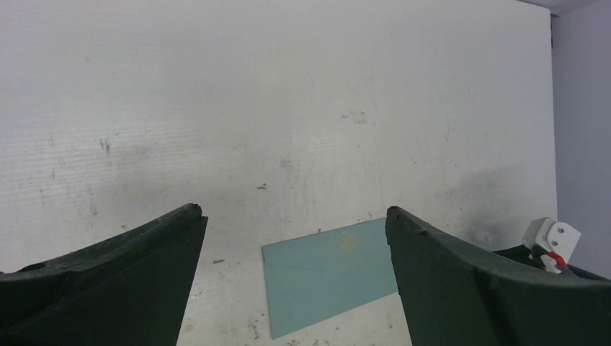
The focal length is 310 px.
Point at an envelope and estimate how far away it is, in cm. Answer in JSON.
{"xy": [328, 277], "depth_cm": 39.3}
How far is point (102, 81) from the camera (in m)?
0.278
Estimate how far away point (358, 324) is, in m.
0.418
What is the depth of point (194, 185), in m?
0.317
